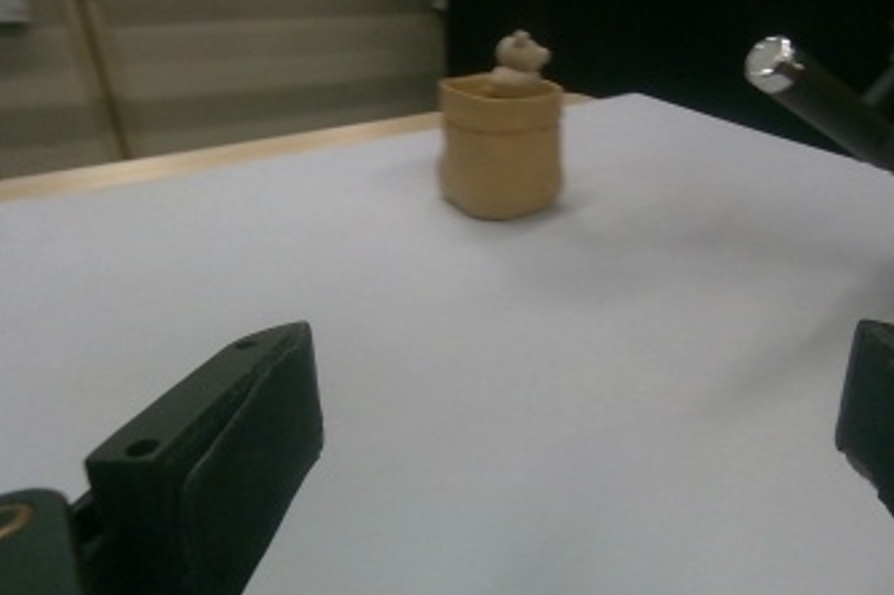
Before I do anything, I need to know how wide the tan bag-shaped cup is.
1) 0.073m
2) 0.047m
1
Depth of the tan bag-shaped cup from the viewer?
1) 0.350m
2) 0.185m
1
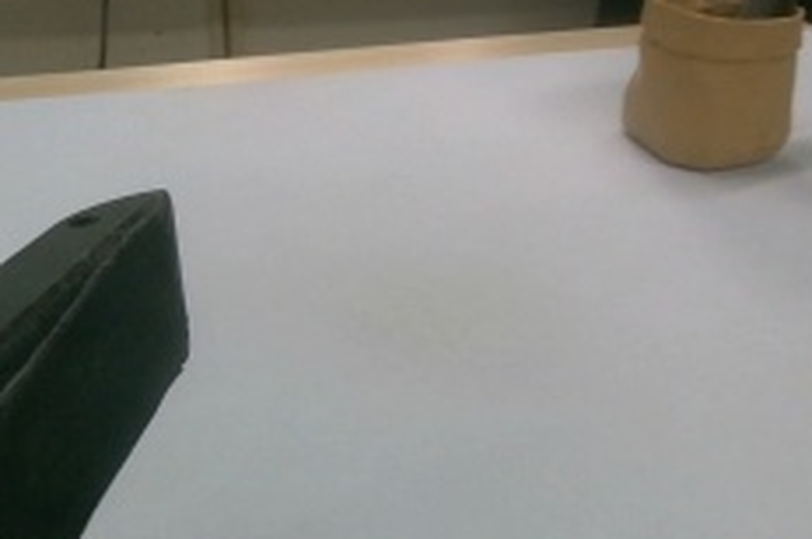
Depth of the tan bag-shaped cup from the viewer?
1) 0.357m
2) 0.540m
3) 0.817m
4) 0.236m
1
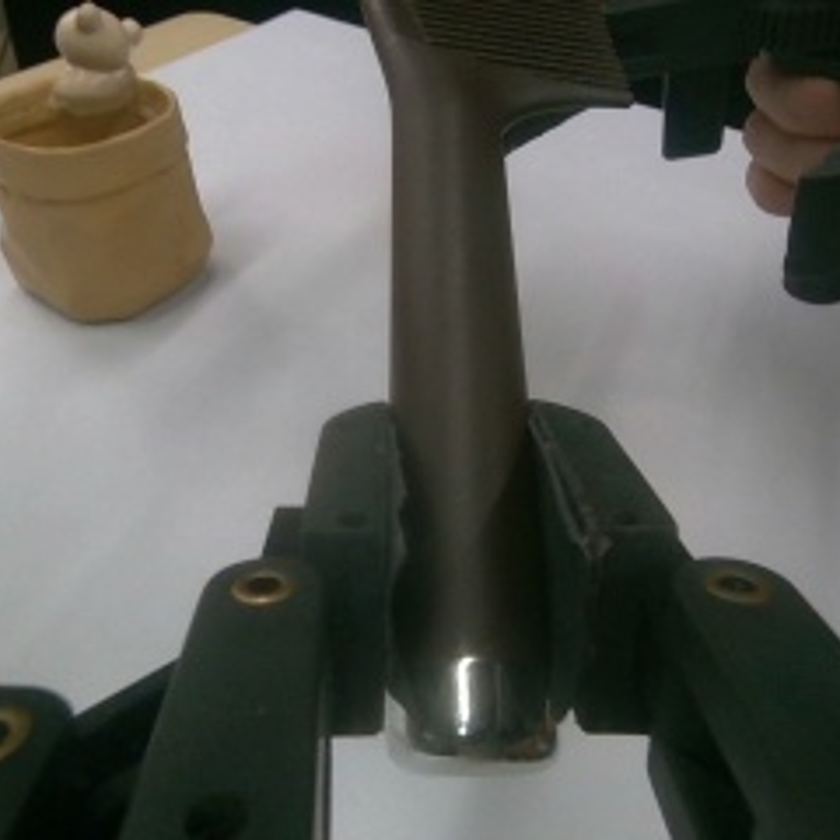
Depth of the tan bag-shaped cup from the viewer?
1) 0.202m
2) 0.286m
2
